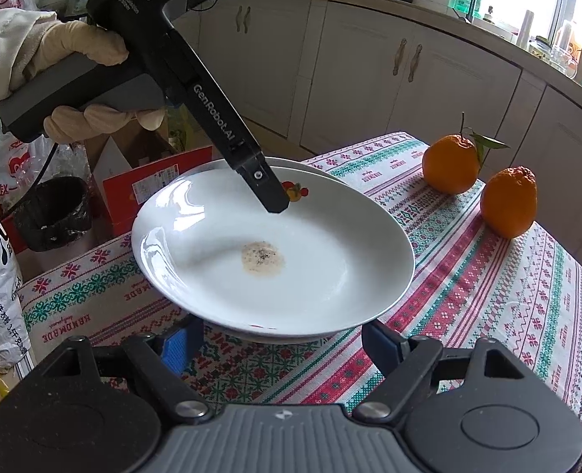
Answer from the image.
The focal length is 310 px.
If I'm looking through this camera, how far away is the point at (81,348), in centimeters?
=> Around 7.3 centimeters.
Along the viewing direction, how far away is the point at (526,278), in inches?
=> Around 11.4 inches.
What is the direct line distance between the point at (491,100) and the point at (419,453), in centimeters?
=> Around 103.7 centimeters.
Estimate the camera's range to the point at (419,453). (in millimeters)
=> Around 42 millimeters.
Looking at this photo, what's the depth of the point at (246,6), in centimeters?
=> Around 116.4 centimeters.
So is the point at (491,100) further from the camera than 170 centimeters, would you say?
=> Nope.
